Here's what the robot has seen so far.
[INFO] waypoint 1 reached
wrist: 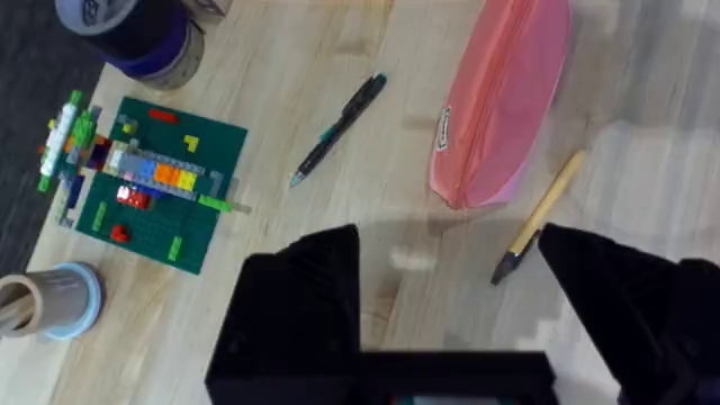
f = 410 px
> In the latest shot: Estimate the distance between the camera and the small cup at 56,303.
39.3 cm
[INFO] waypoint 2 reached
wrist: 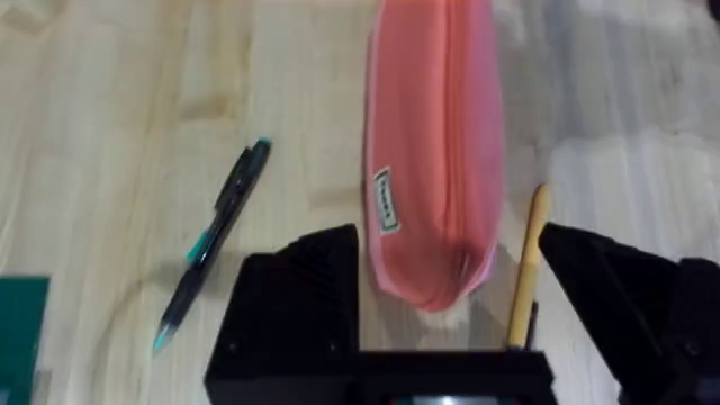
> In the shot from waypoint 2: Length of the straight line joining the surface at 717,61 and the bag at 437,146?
30.9 cm
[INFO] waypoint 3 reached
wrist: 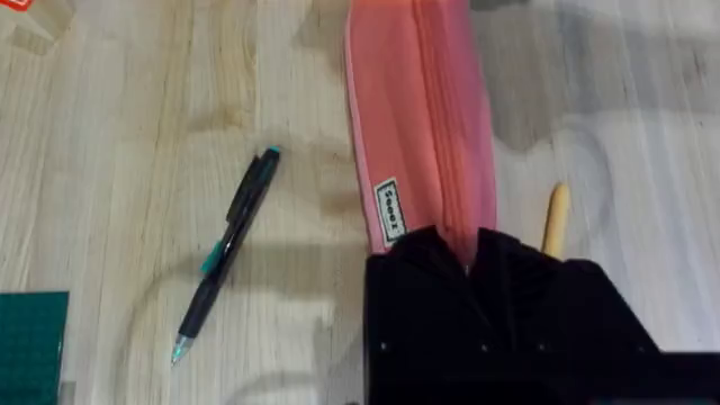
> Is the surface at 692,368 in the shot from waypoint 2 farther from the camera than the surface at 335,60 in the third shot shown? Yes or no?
No
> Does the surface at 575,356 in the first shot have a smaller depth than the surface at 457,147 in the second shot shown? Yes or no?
No
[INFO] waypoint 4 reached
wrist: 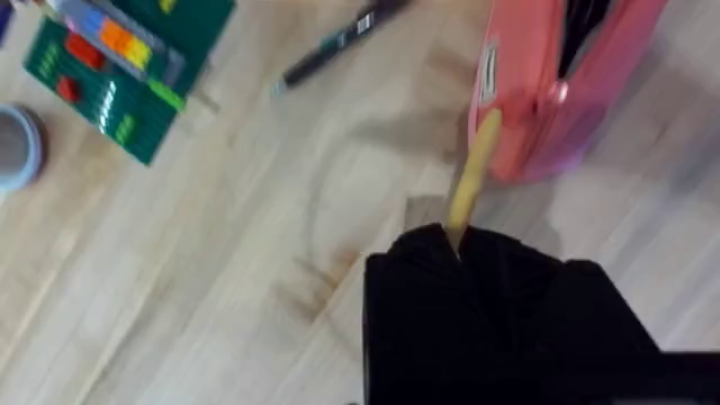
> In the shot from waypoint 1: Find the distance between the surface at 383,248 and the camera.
39.6 cm
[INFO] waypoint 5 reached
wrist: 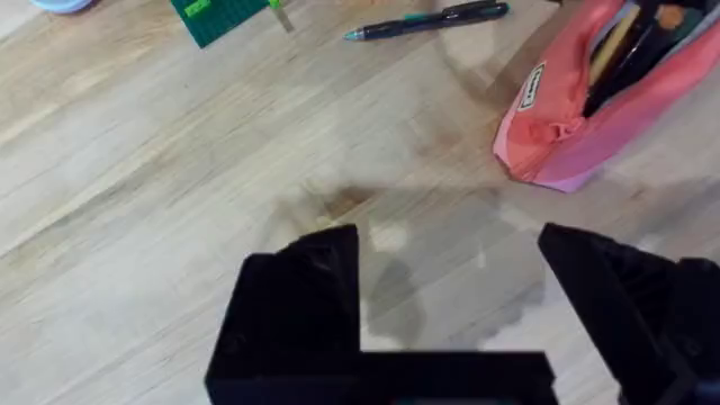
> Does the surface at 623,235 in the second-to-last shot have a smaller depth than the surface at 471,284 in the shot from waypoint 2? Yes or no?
No
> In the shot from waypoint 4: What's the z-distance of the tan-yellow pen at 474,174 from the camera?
18.5 cm
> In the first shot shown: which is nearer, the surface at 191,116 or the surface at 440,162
The surface at 440,162
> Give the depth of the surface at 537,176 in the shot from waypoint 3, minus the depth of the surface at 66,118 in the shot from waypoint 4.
-9.7 cm
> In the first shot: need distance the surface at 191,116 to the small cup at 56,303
22.7 cm
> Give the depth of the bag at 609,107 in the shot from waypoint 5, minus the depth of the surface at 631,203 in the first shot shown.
-8.9 cm
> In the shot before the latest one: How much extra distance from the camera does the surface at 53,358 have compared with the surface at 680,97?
12.9 cm
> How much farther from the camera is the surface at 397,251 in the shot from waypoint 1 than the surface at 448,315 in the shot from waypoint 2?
12.4 cm
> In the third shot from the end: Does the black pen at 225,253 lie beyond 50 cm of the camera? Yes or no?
No
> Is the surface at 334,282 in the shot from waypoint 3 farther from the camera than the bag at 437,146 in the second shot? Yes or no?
Yes
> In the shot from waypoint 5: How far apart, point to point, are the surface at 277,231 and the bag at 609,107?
27.2 cm
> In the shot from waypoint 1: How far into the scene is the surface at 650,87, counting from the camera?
37.4 cm
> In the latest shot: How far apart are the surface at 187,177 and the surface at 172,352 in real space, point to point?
15.7 cm
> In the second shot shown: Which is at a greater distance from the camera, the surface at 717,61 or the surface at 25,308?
The surface at 717,61
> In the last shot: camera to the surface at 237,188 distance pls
37.1 cm
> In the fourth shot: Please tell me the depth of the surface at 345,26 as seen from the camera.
32.2 cm
